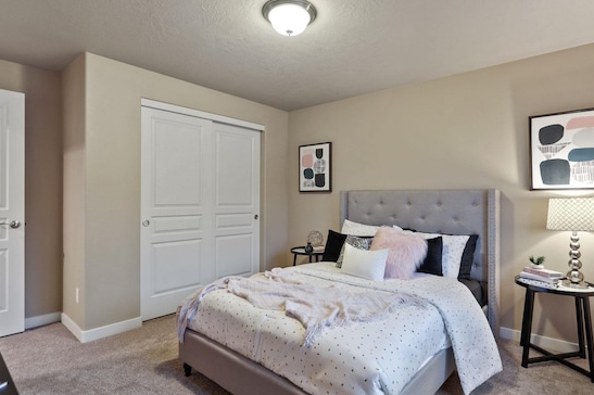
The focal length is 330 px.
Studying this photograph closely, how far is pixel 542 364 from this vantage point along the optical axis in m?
2.38

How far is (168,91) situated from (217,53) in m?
0.90

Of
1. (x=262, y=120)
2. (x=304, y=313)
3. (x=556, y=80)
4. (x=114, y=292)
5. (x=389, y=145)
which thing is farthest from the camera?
(x=262, y=120)

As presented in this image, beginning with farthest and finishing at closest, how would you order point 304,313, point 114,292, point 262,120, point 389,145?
1. point 262,120
2. point 389,145
3. point 114,292
4. point 304,313

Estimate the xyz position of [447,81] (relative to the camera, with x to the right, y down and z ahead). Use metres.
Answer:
(1.49, -1.14, 3.23)

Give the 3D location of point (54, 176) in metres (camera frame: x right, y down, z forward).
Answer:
(-2.38, -0.21, 3.44)

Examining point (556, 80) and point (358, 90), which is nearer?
point (556, 80)

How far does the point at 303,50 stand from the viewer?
2755mm

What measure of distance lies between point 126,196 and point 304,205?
2137mm

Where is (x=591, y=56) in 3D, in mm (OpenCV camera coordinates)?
(2285, -1091, 2485)

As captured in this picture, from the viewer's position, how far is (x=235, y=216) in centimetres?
418

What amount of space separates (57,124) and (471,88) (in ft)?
13.3

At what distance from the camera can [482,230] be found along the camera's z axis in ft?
9.53

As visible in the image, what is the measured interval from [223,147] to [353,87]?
65.3 inches

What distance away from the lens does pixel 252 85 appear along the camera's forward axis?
3.65m

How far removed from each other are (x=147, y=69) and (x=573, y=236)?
3918 millimetres

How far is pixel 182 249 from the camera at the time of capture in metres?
3.67

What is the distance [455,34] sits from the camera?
7.87 feet

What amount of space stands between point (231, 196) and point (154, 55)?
174 cm

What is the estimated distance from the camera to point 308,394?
153 centimetres

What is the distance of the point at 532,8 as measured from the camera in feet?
6.71

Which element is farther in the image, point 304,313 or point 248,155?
point 248,155

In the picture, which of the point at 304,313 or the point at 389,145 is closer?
the point at 304,313
